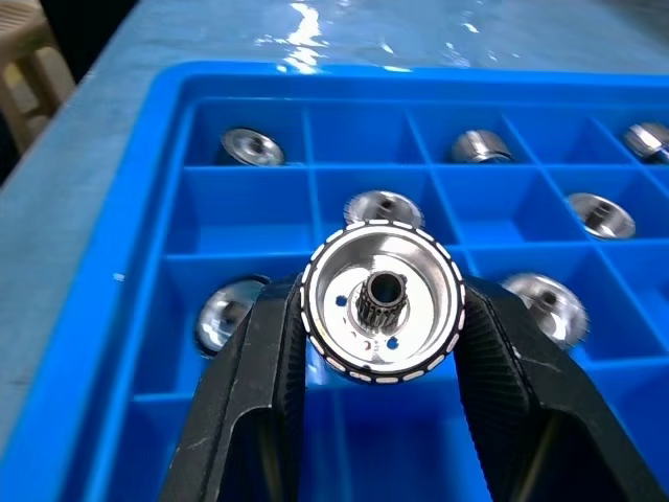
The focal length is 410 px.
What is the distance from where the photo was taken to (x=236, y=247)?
0.182 m

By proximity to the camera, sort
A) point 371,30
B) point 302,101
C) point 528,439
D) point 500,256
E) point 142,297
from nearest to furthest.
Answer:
point 528,439
point 142,297
point 500,256
point 302,101
point 371,30

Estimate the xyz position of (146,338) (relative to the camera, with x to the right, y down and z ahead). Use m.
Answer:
(-0.051, 0.024, 0.115)

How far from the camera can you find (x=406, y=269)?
93 millimetres

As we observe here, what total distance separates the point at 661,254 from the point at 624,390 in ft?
0.224

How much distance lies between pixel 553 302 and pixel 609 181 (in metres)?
0.091

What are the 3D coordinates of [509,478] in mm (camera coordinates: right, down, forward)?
(29, 36, 65)

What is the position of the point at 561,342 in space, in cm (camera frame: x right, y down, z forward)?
(8.2, 3.1, 14.4)

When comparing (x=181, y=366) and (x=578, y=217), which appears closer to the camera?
(x=181, y=366)

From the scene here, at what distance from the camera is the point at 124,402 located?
0.098 metres

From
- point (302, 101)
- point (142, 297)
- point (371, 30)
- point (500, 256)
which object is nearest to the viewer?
point (142, 297)

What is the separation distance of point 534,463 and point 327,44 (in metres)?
0.382

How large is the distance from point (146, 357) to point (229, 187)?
0.268ft

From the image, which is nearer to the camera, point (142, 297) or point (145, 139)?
point (142, 297)

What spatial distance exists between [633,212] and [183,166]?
0.211m

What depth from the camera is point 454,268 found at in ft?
0.285

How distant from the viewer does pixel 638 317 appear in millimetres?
144

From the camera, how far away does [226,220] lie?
183 mm

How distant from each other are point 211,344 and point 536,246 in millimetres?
126

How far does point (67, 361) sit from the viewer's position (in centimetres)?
9.6

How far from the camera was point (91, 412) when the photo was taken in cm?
9.2

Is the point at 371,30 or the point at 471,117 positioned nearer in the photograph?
the point at 471,117

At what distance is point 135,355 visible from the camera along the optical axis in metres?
0.107
